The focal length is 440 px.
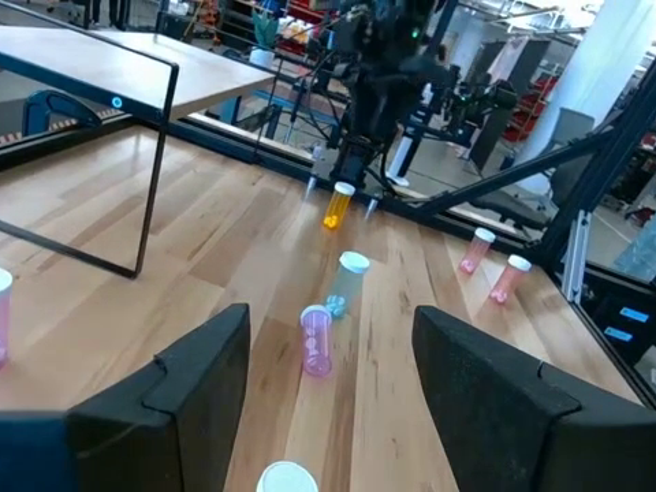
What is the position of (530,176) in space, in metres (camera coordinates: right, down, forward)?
(0.318, -0.109, 0.717)

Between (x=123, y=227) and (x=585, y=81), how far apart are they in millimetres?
4588

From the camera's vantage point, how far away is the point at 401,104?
65.8cm

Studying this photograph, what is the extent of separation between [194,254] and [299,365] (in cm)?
16.5

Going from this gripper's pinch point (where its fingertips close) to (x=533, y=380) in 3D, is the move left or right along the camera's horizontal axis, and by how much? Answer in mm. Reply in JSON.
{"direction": "right", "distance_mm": 29}

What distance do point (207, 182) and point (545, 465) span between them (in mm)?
596

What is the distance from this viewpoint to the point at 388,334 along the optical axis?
432 millimetres

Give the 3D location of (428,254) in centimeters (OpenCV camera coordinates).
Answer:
(14.3, 1.3, 64.9)

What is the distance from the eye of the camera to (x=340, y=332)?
408mm

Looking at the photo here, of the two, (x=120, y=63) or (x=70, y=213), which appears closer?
(x=120, y=63)

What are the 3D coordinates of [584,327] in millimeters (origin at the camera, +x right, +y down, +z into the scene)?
(340, 108, 608)

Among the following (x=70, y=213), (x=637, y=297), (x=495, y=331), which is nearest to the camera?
(x=70, y=213)

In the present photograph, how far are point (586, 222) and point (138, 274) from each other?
2.211 feet

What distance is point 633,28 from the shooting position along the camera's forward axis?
3.800 meters

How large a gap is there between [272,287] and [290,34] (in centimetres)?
203.7

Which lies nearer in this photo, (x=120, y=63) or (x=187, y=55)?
(x=120, y=63)

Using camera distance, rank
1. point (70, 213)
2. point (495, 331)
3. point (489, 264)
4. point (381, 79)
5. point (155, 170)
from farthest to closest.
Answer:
1. point (489, 264)
2. point (381, 79)
3. point (495, 331)
4. point (70, 213)
5. point (155, 170)

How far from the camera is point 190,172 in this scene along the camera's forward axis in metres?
0.621

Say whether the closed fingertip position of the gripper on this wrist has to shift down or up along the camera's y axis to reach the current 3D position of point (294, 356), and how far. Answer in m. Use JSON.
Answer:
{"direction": "down", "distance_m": 0.069}

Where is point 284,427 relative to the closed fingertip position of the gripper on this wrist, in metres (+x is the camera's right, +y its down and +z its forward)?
(-0.032, 0.100, 0.182)

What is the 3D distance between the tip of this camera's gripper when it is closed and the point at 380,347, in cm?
31.0

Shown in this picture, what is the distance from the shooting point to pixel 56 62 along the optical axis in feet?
1.069

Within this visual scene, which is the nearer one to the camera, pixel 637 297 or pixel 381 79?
pixel 381 79

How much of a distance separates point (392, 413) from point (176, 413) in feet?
1.011

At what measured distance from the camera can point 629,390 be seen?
49.7cm

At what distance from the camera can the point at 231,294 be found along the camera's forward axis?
399 mm

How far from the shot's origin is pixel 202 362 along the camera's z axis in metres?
0.072
